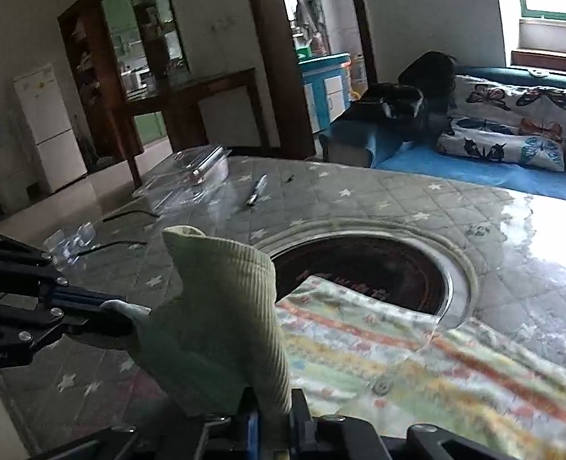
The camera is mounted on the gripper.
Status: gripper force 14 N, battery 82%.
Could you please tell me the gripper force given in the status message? 14 N
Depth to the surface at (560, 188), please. 132.4cm
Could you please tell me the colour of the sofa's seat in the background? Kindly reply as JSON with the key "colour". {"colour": "blue"}
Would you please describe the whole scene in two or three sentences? A black gripper is holding part of a pale striped, patterned garment over a grey table covering printed with stars. The table has a round dark inset, and a clear plastic container and a pen lie further back on it. Behind it are a sofa with a patterned cushion, a wooden table and doorways leading to other rooms.
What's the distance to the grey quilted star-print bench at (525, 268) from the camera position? 42.3cm
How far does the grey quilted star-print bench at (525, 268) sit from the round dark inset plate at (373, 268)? 18.4cm
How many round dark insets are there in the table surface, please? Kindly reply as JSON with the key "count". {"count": 1}
